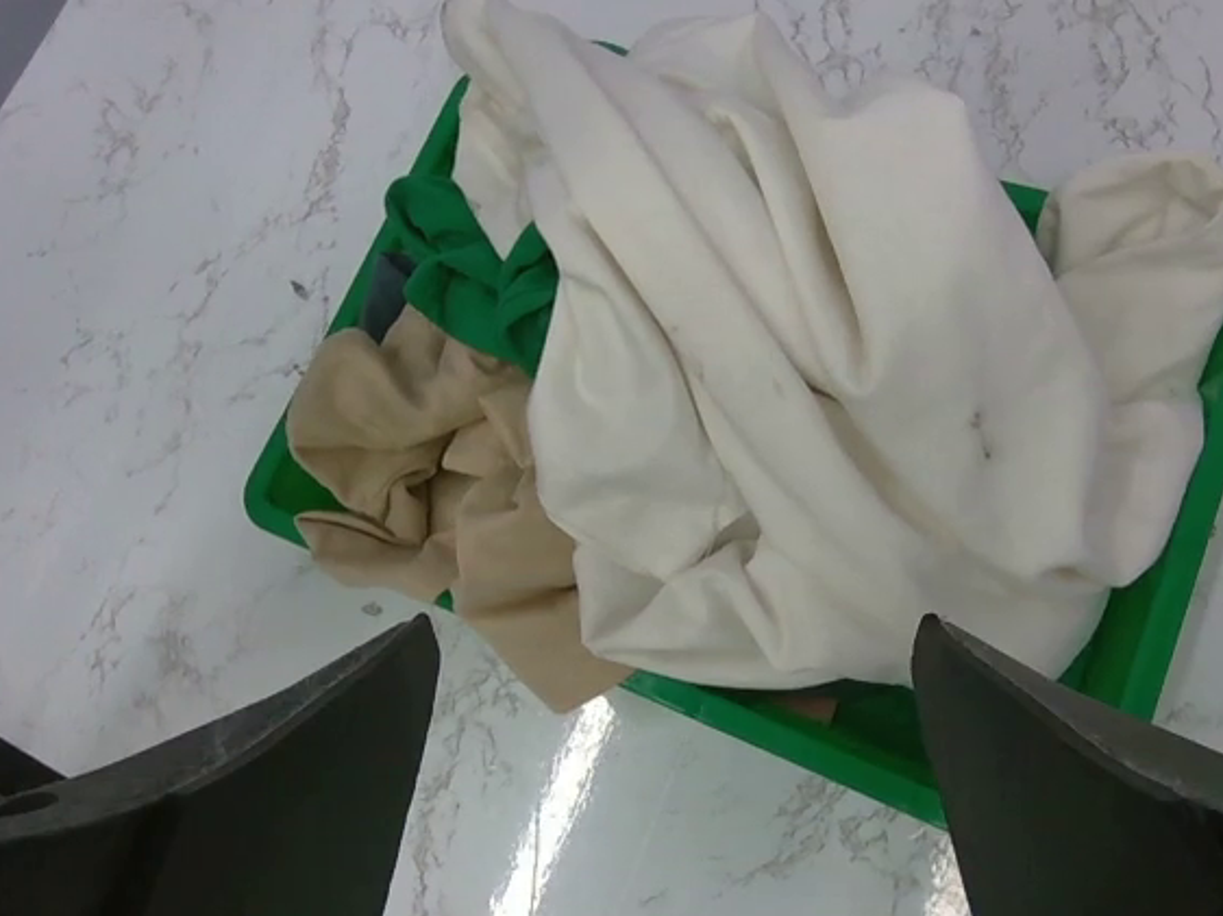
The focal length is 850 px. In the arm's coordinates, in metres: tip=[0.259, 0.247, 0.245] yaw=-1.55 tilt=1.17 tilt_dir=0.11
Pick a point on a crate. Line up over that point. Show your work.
Crate: at (871, 751)
Going straight down, the gripper lands at: (770, 713)
Gap right in the image ≈ 0.036 m
Gap up in the image ≈ -0.014 m
Image right, in the arm's axes = (cos(yaw), sin(yaw)) = (cos(-1.55), sin(-1.55)) = (0.021, -1.000)
Image up, in the arm's axes = (-sin(yaw), cos(yaw)) = (1.000, 0.021)
Move = gap right × image right + gap up × image up = 0.036 × (0.021, -1.000) + (-0.014) × (1.000, 0.021) = (-0.013, -0.036) m
Target = tip + move = (0.259, 0.247) + (-0.013, -0.036) = (0.246, 0.211) m
Distance to move = √((-0.013)² + (-0.036)²) = 0.038 m
Lined up before moving (within 0.02 m)? 0.038 ≥ 0.02, so no
